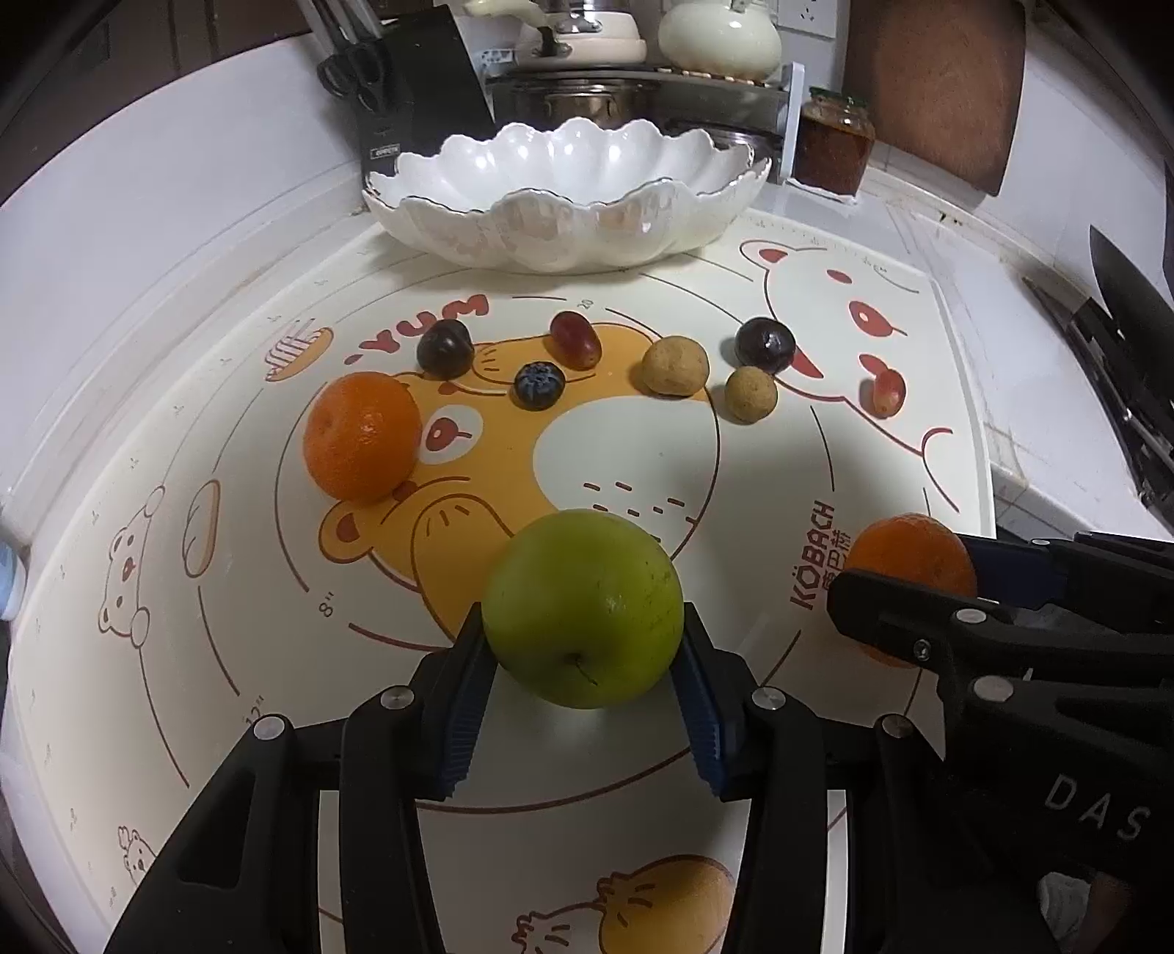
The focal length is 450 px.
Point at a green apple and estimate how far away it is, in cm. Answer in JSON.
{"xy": [580, 607], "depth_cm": 8.8}
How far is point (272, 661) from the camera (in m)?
0.12
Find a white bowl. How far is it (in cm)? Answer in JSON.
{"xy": [560, 210], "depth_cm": 17.6}
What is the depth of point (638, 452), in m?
0.17
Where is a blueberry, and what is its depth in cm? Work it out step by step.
Pixel: (540, 382)
Opposite edges: (513, 385), (564, 385)
Size in pixels = 564 - 513 = 51 px
Real size: about 2.1 cm
Depth = focal length * real size / size in pixels = 450 * 2.1 / 51 = 18.5 cm
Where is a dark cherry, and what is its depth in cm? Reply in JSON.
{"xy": [764, 343], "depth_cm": 18.3}
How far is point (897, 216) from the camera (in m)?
0.41
